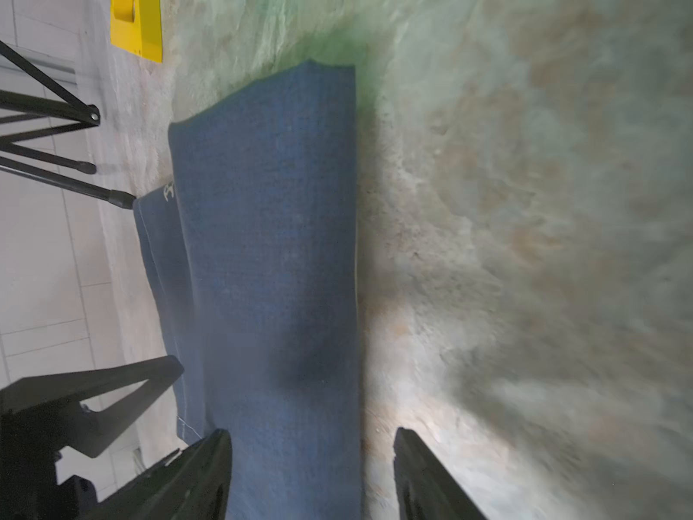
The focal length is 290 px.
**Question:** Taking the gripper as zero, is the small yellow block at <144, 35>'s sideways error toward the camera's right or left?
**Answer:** left

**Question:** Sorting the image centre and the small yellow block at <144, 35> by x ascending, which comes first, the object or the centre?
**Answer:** the object

